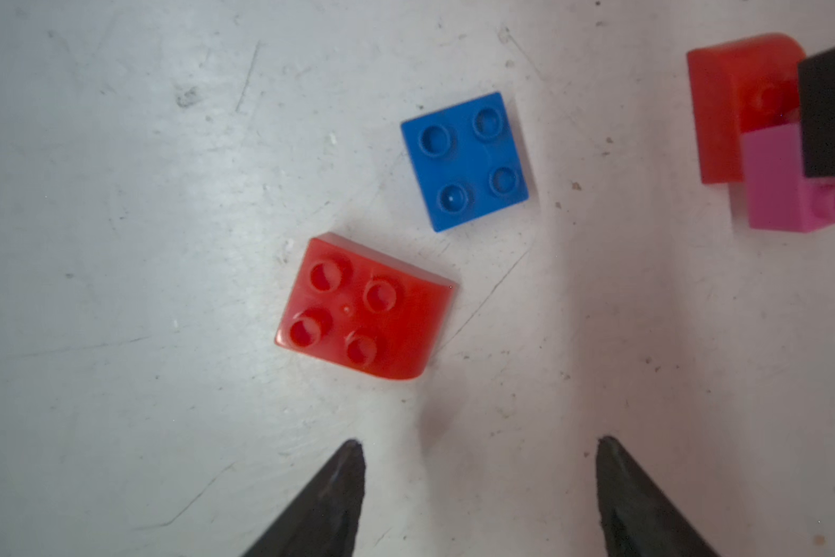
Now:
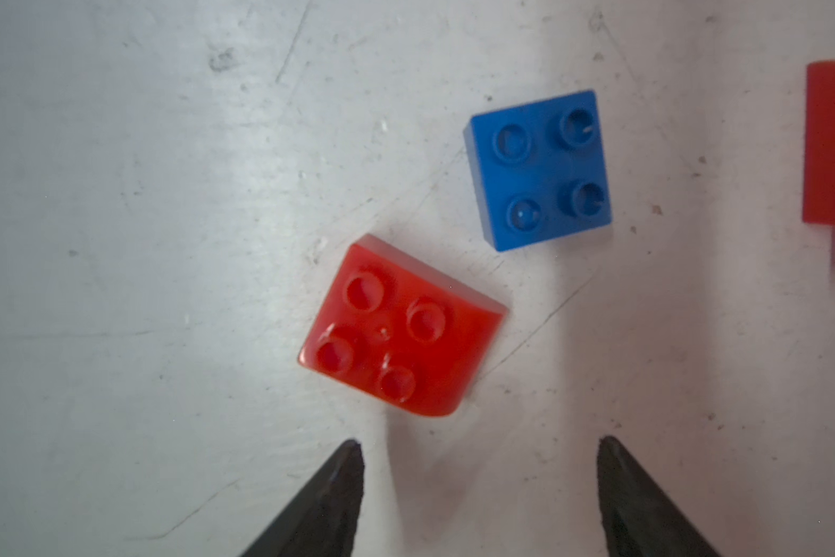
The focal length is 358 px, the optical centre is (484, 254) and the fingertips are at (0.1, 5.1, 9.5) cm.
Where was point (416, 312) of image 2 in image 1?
[370, 288]
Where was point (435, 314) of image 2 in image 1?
[387, 288]
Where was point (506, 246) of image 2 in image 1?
[442, 227]
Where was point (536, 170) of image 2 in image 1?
[458, 161]
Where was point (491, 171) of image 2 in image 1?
[421, 165]
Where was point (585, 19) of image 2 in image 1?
[494, 33]
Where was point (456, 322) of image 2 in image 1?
[407, 294]
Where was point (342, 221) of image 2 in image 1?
[305, 224]
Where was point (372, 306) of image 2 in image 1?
[332, 287]
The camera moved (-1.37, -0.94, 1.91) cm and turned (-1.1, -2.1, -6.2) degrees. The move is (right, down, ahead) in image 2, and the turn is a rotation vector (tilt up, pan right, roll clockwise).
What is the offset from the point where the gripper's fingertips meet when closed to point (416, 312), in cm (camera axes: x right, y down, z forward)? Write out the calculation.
Same point in image 1: (370, 288)
Lens distortion: small
Without the rotation = (370, 288) rotated by (1.1, 2.1, 6.2) degrees = (382, 269)
Shift in y = 269 − 312 = -43 px
Pixels from centre = 269 − 254 = 15 px
Depth = (focal length × move down − pixels from centre × move ahead) ÷ shift = (358 × (-0.94) − 15 × 1.91) ÷ (-43) = (-336.52 − 28.65) ÷ (-43) = -365.17 ÷ (-43) = 8.5 cm
Right of the camera = (x − centre x) × depth ÷ focal length = (416 − 484) × 8.5 ÷ 358 = -1.6 cm
Down from the camera = (y − centre y) × depth ÷ focal length = (312 − 254) × 8.5 ÷ 358 = 1.4 cm
Offset = (right, down, depth) − fingertips = (-1.6, 1.4, 8.5) − (0.1, 5.1, 9.5) = (-1.7, -3.7, -1.0) cm
Would the fingertips close on that exact spot? no
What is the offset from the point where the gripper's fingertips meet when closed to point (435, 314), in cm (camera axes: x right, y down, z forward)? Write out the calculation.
Same point in image 1: (387, 288)
Lens distortion: small
Without the rotation = (387, 288) rotated by (1.1, 2.1, 6.2) degrees = (398, 271)
Shift in y = 271 − 314 = -43 px
Pixels from centre = 271 − 254 = 17 px
Depth = (focal length × move down − pixels from centre × move ahead) ÷ shift = (358 × (-0.94) − 17 × 1.91) ÷ (-43) = (-336.52 − 32.47) ÷ (-43) = -368.99 ÷ (-43) = 8.6 cm
Right of the camera = (x − centre x) × depth ÷ focal length = (435 − 484) × 8.6 ÷ 358 = -1.2 cm
Down from the camera = (y − centre y) × depth ÷ focal length = (314 − 254) × 8.6 ÷ 358 = 1.4 cm
Offset = (right, down, depth) − fingertips = (-1.2, 1.4, 8.6) − (0.1, 5.1, 9.5) = (-1.3, -3.7, -0.9) cm
Would the fingertips close on that exact spot? no
